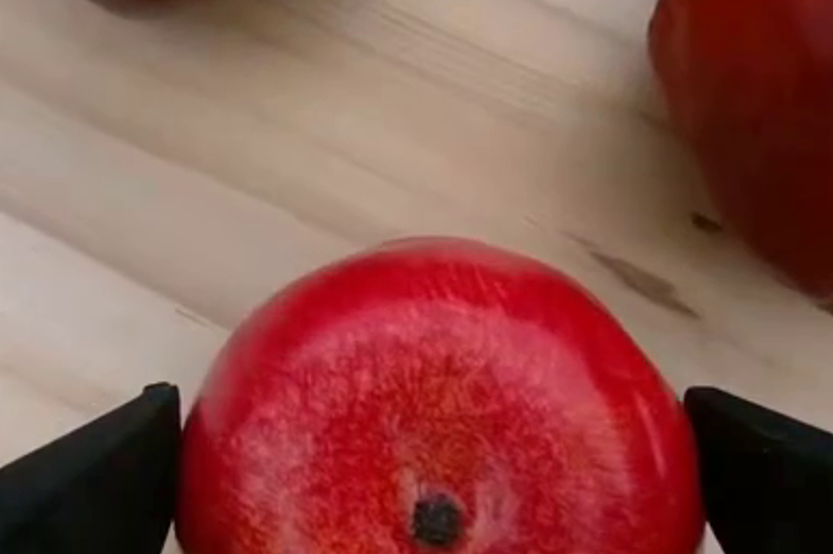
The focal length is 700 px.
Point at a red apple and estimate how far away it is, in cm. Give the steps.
Location: (441, 511)
Endpoints: (184, 458), (693, 458)
Size in the image = 693 - 184 = 509 px
Physical size ≈ 6.4 cm
Depth = focal length * physical size / size in the image = 700 * 6.4 / 509 = 8.8 cm
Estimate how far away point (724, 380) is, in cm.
15.5
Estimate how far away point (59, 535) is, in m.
0.069
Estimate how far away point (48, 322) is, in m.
0.150
